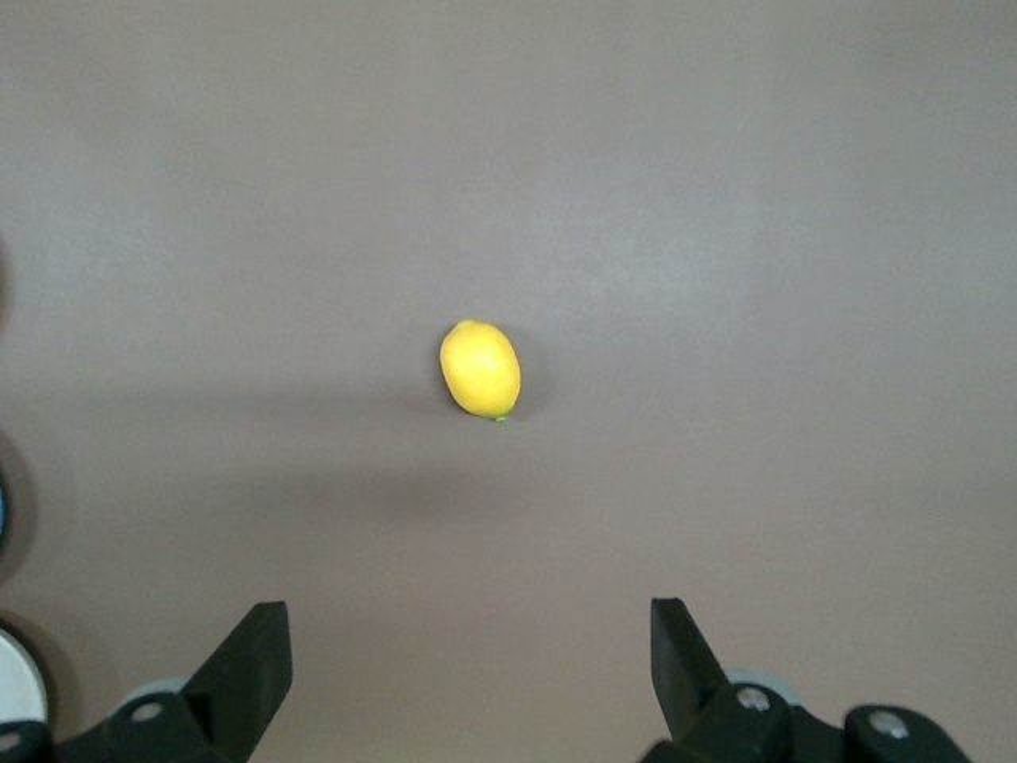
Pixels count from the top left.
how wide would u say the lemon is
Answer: Around 6.5 cm
